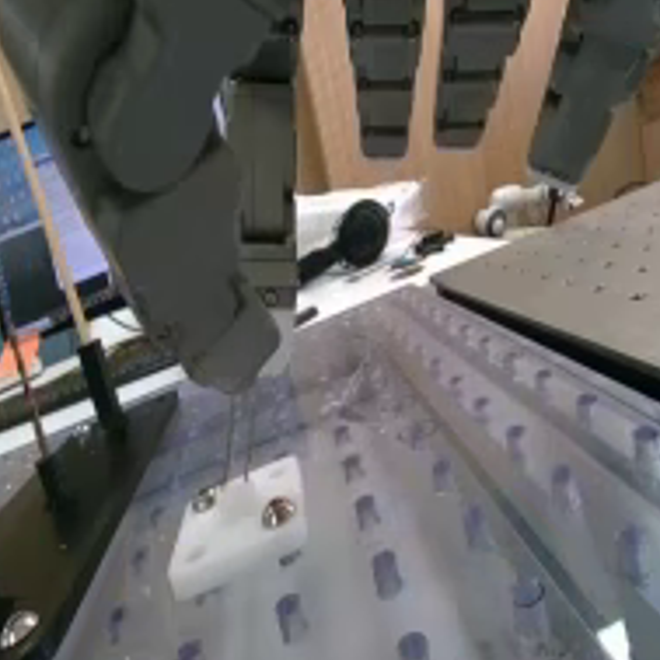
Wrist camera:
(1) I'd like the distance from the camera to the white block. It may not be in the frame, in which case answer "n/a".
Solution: 14.0 centimetres.
